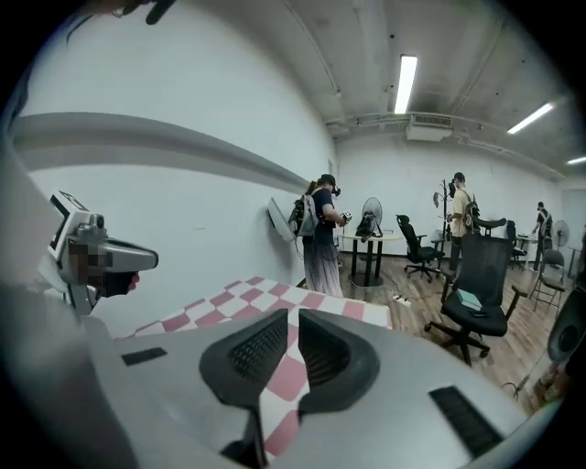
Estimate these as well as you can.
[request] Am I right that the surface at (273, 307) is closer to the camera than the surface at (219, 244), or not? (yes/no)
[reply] Yes.
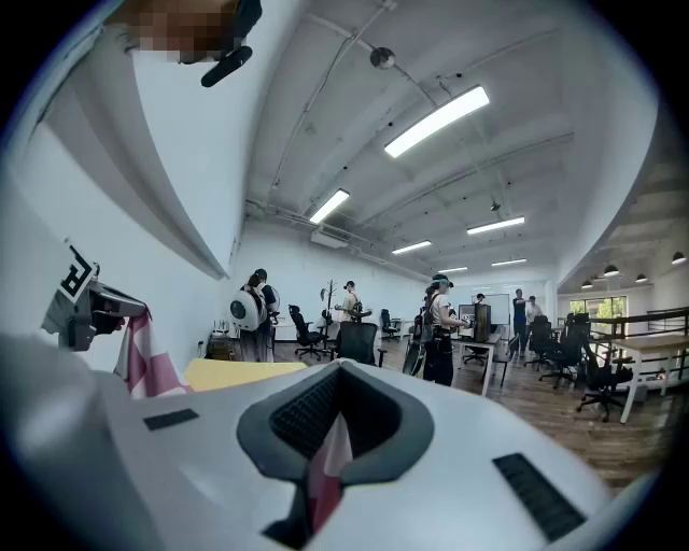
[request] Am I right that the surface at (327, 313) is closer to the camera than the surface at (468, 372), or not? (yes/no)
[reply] No.
